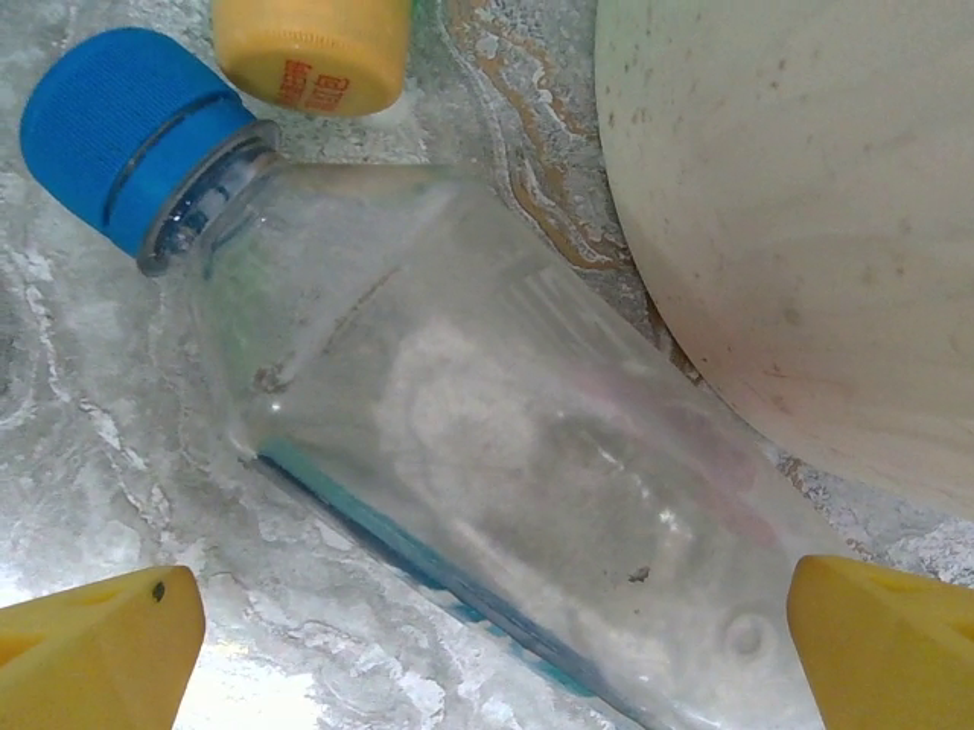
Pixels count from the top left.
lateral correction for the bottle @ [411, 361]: left
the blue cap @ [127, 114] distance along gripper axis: 1.6 cm
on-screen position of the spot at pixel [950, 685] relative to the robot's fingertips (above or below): below
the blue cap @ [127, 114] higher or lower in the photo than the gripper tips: higher
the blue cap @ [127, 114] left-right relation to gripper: left
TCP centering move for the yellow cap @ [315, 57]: 2.7 cm left and 7.6 cm up
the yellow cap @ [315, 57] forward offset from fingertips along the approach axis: 2.9 cm
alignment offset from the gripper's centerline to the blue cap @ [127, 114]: 4.9 cm left and 6.9 cm up
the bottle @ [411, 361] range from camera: 8.0 cm
